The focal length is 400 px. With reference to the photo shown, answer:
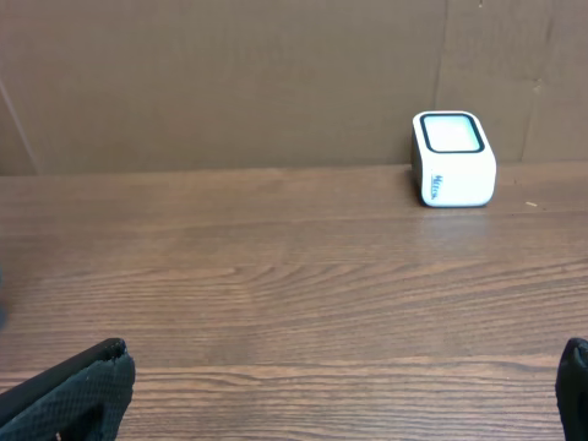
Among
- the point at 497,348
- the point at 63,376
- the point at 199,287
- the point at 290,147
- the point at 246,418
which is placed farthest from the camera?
the point at 290,147

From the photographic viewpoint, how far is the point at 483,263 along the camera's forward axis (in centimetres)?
38.6

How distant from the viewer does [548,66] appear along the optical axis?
0.529 metres

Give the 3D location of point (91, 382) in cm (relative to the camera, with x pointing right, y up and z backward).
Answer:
(-4.0, -3.2, -8.2)

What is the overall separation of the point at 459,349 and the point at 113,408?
0.894 ft

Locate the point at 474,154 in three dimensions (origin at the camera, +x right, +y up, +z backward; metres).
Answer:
(0.221, 0.080, -0.468)

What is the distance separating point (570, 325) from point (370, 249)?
19.3cm

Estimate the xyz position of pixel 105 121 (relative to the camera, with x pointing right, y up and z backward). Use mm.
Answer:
(-298, 157, -659)

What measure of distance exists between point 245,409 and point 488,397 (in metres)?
0.166

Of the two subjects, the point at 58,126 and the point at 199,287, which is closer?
the point at 199,287

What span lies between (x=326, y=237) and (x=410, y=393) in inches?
8.31

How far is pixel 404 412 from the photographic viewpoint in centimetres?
25.8

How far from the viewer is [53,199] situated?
0.581m

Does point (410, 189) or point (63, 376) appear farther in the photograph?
point (410, 189)

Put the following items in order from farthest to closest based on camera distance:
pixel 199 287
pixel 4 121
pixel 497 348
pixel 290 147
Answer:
pixel 4 121 > pixel 290 147 > pixel 199 287 > pixel 497 348

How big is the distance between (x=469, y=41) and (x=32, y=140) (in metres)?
0.707

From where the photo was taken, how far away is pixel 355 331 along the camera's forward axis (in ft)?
1.059

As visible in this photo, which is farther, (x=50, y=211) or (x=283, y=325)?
(x=50, y=211)

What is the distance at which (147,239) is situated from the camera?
47.0 cm

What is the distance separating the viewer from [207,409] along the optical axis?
27.3cm

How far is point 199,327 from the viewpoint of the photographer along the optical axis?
1.121 feet

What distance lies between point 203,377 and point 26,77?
58.9cm

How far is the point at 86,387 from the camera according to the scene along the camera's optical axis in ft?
0.266
